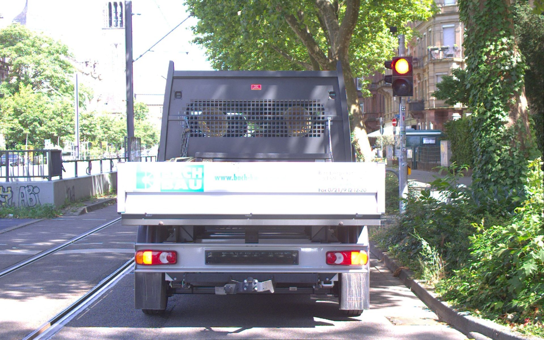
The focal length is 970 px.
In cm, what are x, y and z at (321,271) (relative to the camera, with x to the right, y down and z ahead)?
(42, 86, 794)

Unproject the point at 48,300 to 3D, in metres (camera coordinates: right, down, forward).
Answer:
(-2.22, 1.33, 9.72)

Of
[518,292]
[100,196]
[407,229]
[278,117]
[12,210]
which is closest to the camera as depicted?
[518,292]

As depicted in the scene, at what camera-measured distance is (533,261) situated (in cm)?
820

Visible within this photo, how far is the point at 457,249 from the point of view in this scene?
10.9m

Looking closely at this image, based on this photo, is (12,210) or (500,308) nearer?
(500,308)

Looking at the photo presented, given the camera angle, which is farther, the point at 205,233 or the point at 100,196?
the point at 100,196

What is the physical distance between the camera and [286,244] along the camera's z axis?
8677 millimetres

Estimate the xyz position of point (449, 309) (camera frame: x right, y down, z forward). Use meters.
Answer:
(1.62, 1.29, 8.79)

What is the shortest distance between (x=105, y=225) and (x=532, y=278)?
12793mm

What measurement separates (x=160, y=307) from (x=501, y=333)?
284cm

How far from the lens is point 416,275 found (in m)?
10.8

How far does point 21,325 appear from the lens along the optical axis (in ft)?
27.3

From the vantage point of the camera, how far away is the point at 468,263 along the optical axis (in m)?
10.1

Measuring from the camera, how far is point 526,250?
8.01 meters

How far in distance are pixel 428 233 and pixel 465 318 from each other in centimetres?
419

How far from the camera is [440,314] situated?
354 inches

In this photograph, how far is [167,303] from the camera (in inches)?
326

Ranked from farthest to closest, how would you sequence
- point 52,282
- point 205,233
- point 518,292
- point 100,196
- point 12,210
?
point 100,196
point 12,210
point 52,282
point 205,233
point 518,292

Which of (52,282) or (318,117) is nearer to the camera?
(318,117)

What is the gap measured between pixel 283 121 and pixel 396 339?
2906mm

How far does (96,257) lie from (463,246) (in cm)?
527

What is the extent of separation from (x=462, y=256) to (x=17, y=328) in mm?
4856
